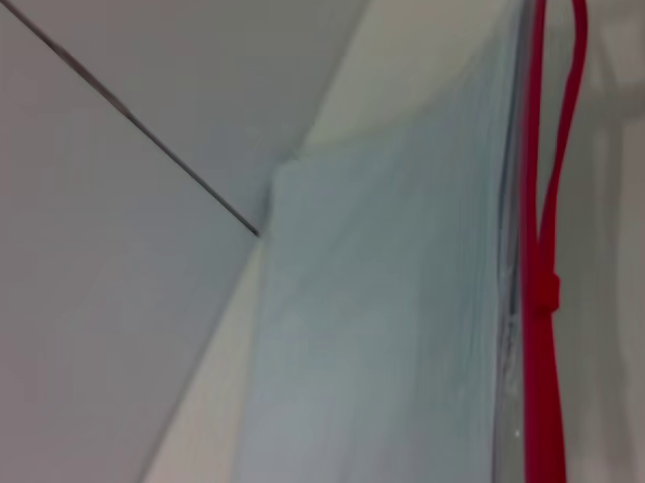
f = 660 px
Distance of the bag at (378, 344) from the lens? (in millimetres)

It's 319 millimetres away.

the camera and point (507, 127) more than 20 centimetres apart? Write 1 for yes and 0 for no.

1

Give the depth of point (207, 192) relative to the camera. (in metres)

0.389 metres or so.

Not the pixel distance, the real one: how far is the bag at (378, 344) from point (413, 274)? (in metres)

Best guess: 0.040 metres.

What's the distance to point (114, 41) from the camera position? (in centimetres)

33.5 centimetres.

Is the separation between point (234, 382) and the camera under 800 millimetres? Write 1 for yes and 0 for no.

1

